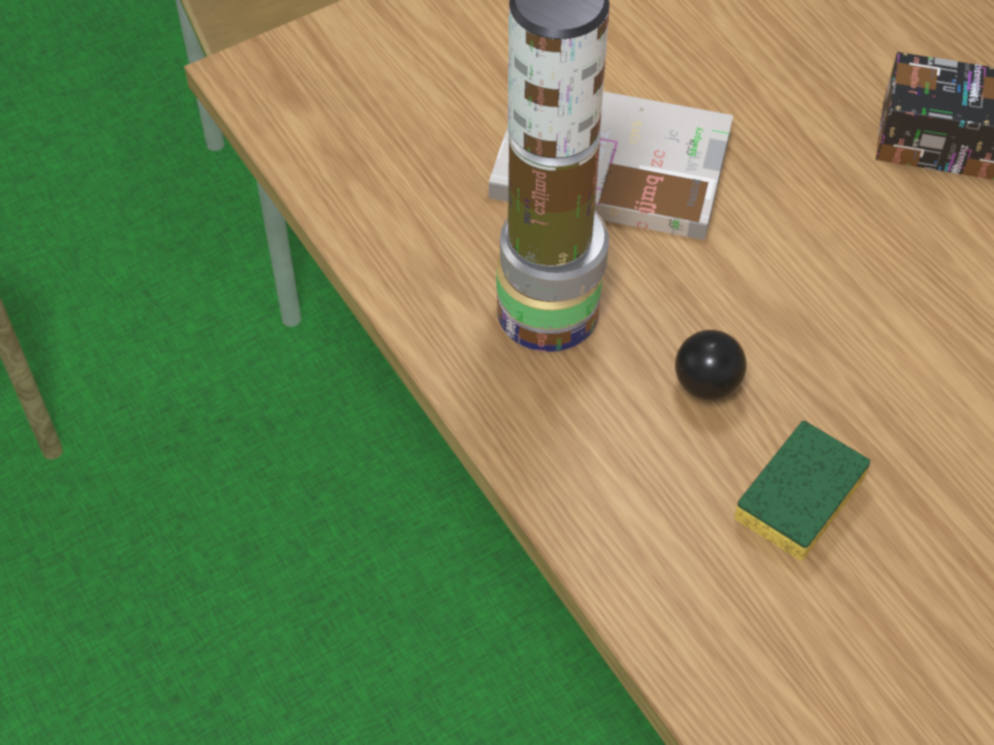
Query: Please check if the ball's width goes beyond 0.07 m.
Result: no
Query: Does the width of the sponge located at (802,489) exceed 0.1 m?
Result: no
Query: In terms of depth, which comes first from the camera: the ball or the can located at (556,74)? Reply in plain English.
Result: the can
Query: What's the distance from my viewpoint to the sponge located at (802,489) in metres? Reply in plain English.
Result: About 1.22 m from the camera.
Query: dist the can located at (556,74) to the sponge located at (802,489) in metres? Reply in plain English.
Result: About 0.38 m, straight-line.
